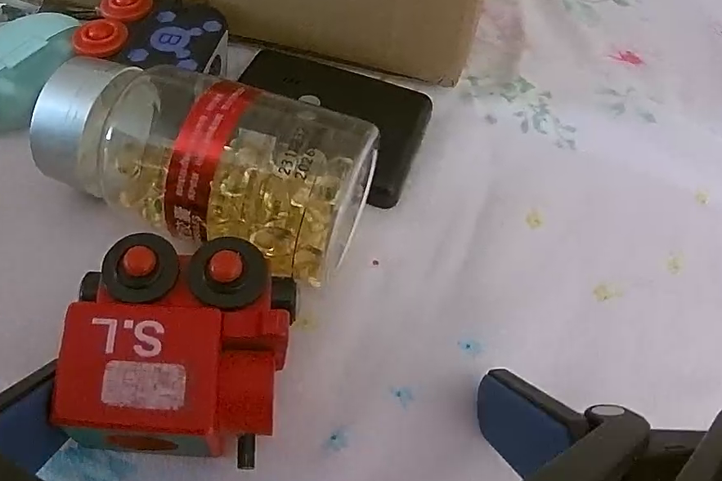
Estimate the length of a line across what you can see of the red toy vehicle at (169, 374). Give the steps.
Real size: about 4.3 cm
Edge pixels: (159, 451), (187, 256)
Size in pixels = sqrt((187 - 159)^2 + (451 - 256)^2) = 197 px
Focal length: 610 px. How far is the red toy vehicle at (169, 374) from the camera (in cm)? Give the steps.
Depth = focal length * real size / size in pixels = 610 * 4.3 / 197 = 13.3 cm
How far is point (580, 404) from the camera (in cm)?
14.8
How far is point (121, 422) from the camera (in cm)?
11.6
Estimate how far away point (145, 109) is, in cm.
15.1
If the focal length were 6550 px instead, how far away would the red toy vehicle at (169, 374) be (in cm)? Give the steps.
Depth = focal length * real size / size in pixels = 6550 * 4.3 / 197 = 143.0 cm
